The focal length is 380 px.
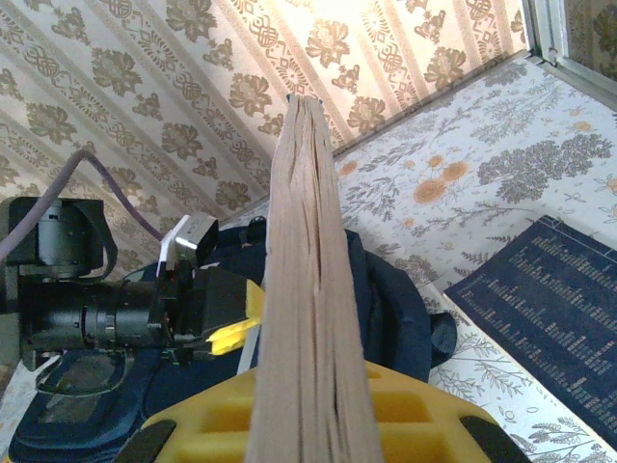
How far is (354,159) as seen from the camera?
0.613 metres

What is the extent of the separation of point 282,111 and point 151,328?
0.439 meters

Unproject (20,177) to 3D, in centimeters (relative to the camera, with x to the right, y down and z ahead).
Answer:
(-49.6, -9.1, 63.5)

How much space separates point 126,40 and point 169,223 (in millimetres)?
330

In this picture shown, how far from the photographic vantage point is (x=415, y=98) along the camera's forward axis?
0.626 m

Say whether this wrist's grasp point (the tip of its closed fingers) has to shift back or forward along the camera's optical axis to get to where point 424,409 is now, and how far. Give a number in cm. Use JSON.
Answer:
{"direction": "back", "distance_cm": 2.7}

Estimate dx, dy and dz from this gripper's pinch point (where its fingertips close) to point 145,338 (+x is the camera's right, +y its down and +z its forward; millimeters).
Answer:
(-128, 46, 192)

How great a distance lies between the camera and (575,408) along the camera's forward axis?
0.263 m

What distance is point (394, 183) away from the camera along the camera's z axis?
52.7 cm

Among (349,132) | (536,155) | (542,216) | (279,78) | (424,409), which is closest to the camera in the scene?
(424,409)

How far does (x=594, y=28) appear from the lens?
0.483 meters

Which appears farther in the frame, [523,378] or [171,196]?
[171,196]

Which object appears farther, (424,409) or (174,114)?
(174,114)

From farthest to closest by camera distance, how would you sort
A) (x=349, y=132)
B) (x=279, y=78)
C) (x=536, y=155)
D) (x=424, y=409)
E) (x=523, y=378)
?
(x=349, y=132), (x=279, y=78), (x=536, y=155), (x=523, y=378), (x=424, y=409)

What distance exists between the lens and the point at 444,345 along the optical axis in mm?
342

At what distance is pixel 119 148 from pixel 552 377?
65.5cm

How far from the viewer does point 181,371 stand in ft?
1.177

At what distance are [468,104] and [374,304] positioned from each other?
0.372m

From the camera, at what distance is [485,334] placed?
0.338 meters

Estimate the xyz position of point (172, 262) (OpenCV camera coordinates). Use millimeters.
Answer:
(-115, 26, 309)

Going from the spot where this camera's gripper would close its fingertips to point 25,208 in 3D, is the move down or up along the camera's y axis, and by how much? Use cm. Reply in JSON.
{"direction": "up", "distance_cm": 5.2}

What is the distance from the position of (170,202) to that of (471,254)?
21.12 inches

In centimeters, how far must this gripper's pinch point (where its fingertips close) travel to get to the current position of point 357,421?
3.9

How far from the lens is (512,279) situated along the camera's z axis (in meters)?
0.345

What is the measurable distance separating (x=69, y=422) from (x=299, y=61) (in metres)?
0.538

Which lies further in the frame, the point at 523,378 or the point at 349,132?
the point at 349,132

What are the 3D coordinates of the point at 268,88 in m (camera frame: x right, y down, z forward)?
(-0.067, -0.223, 0.586)
